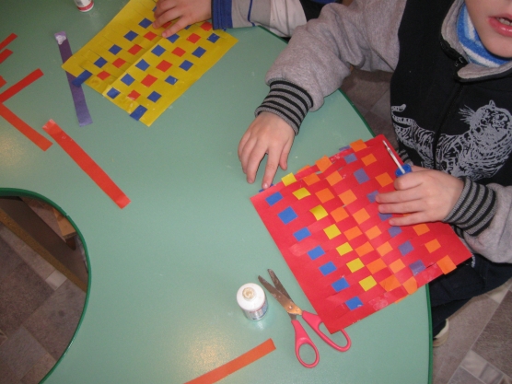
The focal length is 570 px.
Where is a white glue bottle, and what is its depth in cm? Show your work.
Pixel: (252, 300)
Edge pixels: (245, 284), (259, 319)
Size in the image = √((259 − 245)² + (319 − 284)²) = 38 px
True size ≈ 4.4 cm
Depth = focal length × true size ÷ size in the image = 570 × 4.4 ÷ 38 = 66.0 cm
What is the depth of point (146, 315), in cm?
70.7
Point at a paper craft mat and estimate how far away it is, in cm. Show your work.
Pixel: (353, 235)
Edge pixels: (281, 181), (419, 286)
Size in the image = √((419 − 281)² + (286 − 181)²) = 173 px
True size ≈ 21.9 cm
Depth = focal length × true size ÷ size in the image = 570 × 21.9 ÷ 173 = 72.2 cm
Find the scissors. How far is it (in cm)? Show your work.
Pixel: (296, 325)
Edge pixels: (261, 276), (340, 351)
Size in the image = √((340 − 261)² + (351 − 276)²) = 109 px
True size ≈ 13.0 cm
Depth = focal length × true size ÷ size in the image = 570 × 13.0 ÷ 109 = 68.0 cm
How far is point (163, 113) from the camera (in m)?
0.83
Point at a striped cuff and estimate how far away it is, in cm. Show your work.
Pixel: (286, 103)
Edge pixels: (267, 95), (307, 112)
Size in the image = √((307 − 267)² + (112 − 95)²) = 43 px
True size ≈ 6.1 cm
Depth = focal length × true size ÷ size in the image = 570 × 6.1 ÷ 43 = 80.9 cm
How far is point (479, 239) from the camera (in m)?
0.72
